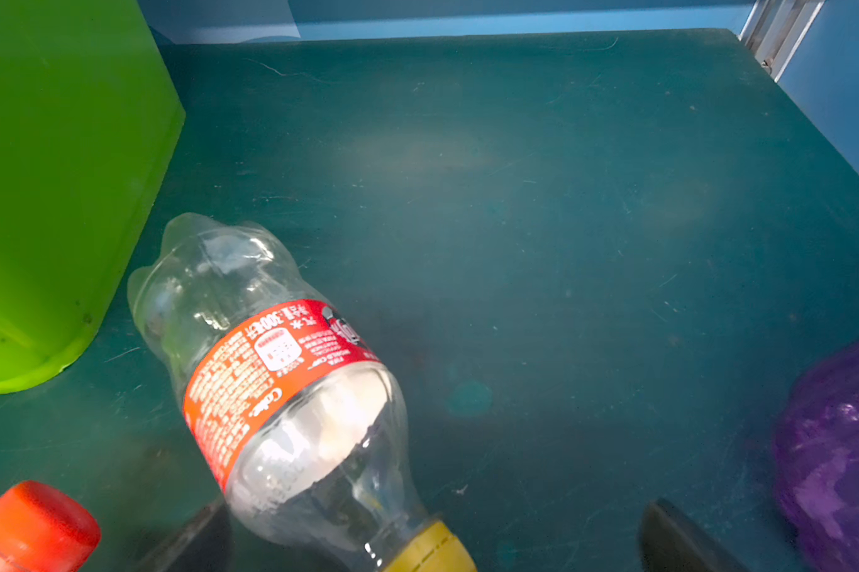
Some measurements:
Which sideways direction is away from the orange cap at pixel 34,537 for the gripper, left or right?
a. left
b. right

b

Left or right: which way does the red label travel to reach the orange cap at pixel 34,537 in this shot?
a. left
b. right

a

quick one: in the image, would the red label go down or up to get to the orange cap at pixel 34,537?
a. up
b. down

b

